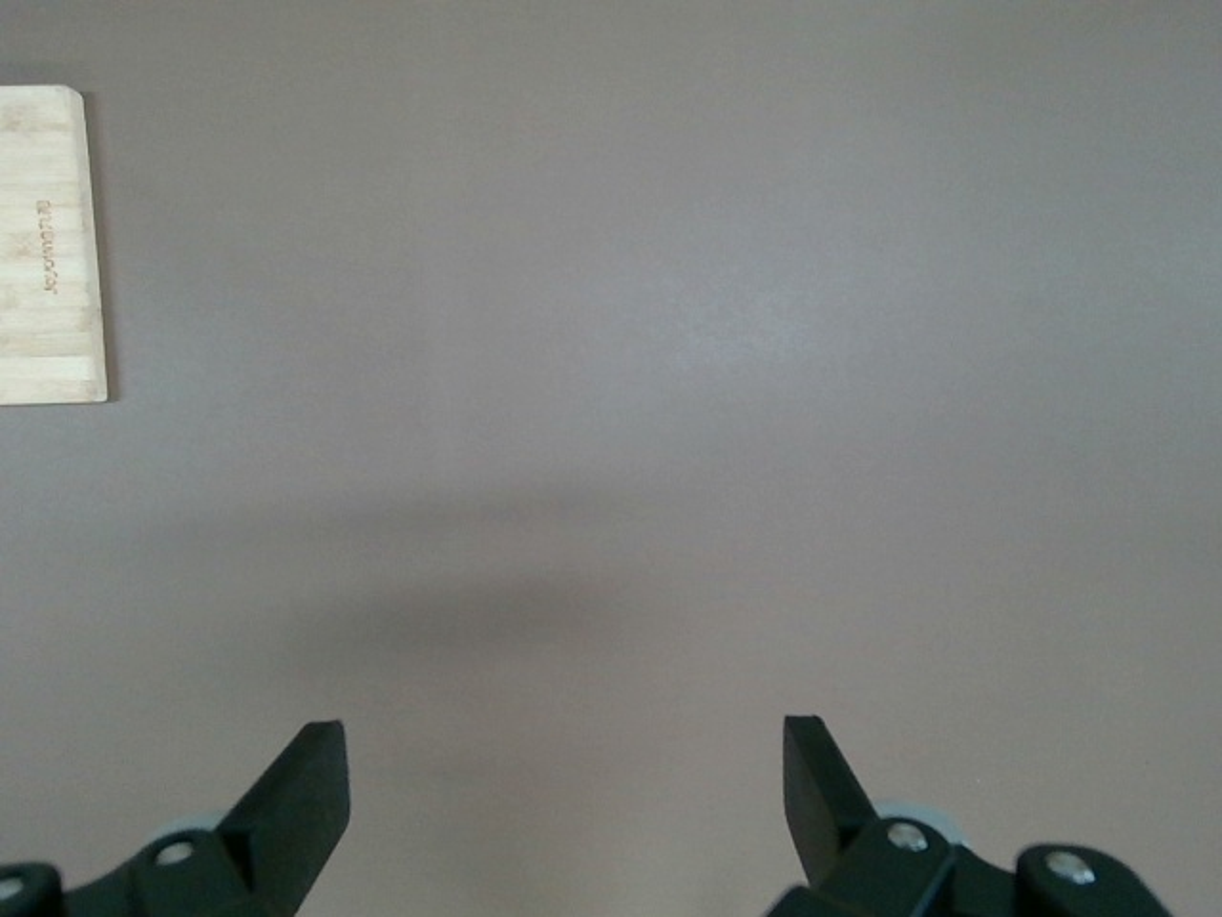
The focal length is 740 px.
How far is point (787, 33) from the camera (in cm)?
56.7
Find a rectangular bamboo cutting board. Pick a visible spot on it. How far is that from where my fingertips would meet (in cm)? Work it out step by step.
Where the fingertips would meet: at (567, 730), depth ~ 16.4 cm
Rectangular bamboo cutting board: at (52, 362), depth ~ 57.8 cm
Ahead = object depth - fingertip depth = 57.8 - 16.4 = 41.4 cm
Right of the fingertips ~ -43.4 cm
Down from the fingertips ~ -13.8 cm
Straight-line distance = sqrt(ahead**2 + right**2 + down**2) = sqrt(41.4**2 + (-43.4)**2 + (-13.8)**2) = 61.5 cm
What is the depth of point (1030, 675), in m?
0.608
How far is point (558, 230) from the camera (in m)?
0.581
